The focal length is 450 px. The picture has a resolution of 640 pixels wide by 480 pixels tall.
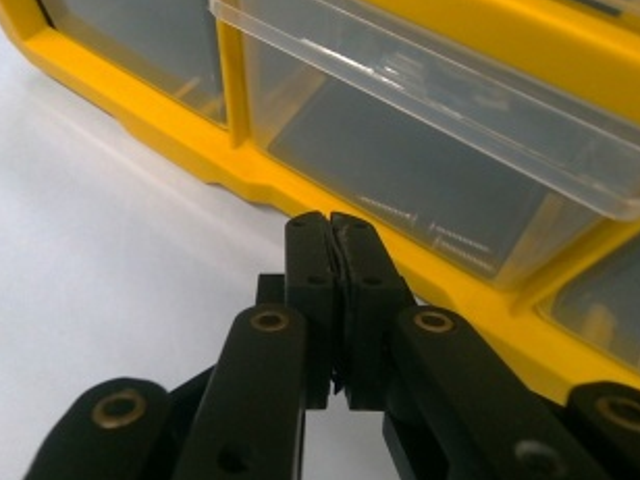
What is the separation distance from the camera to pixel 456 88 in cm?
9.8

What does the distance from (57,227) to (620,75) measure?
0.197 m

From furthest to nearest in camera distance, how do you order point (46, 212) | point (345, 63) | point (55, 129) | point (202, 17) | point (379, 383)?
1. point (55, 129)
2. point (46, 212)
3. point (202, 17)
4. point (345, 63)
5. point (379, 383)

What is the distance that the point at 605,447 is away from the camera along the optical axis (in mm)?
56

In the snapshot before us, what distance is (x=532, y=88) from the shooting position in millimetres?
93

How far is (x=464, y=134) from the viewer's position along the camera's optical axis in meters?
0.103

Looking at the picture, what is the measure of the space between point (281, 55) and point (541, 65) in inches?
2.78

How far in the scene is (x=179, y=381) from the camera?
0.531 feet

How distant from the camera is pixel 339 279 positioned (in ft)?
0.281

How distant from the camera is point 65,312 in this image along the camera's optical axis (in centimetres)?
17.0

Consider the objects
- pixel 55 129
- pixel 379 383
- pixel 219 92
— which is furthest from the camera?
pixel 55 129

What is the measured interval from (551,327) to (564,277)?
3.3 cm

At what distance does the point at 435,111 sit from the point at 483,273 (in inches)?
2.86

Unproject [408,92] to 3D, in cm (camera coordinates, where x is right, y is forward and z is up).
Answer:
(2.0, 10.3, 3.3)

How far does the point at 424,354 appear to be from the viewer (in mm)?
65

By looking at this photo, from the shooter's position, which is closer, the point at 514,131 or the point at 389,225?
the point at 514,131

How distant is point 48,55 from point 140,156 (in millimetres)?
62

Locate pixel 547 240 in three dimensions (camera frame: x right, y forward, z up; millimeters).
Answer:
(62, 128, 0)

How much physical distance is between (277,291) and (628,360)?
0.404 feet

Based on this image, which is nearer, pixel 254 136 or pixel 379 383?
pixel 379 383

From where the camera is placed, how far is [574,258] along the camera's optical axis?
12.4 cm

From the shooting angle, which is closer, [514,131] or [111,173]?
[514,131]

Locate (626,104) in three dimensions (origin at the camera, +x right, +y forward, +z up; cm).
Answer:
(5.6, 8.6, 2.5)
